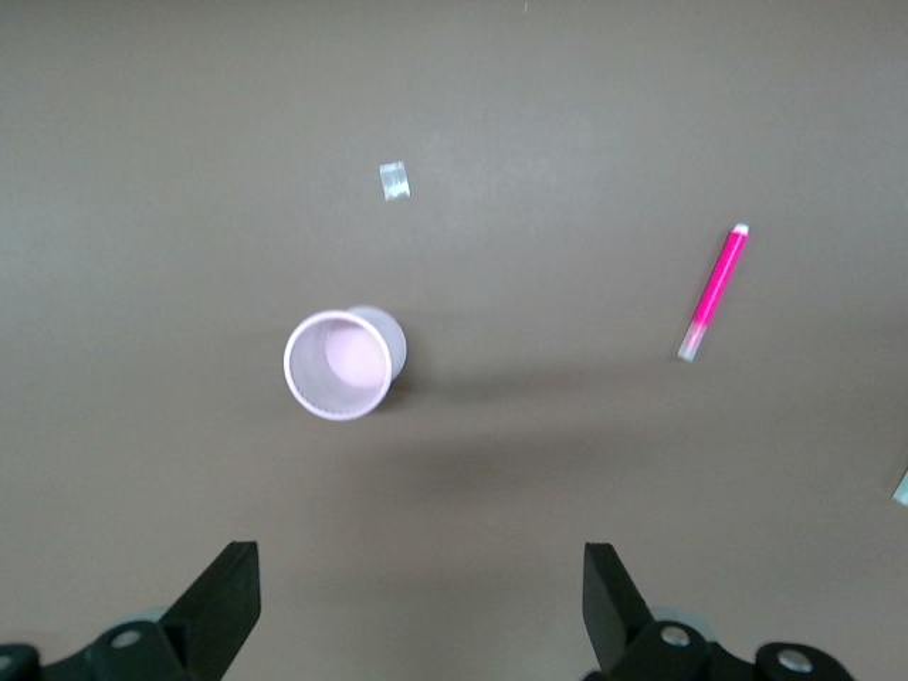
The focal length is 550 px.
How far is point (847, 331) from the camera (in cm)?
50.6
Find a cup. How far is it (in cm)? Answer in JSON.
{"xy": [345, 355], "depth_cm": 51.9}
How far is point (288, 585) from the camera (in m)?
0.58
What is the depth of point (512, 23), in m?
0.47
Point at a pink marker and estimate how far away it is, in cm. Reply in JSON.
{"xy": [735, 241], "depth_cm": 48.8}
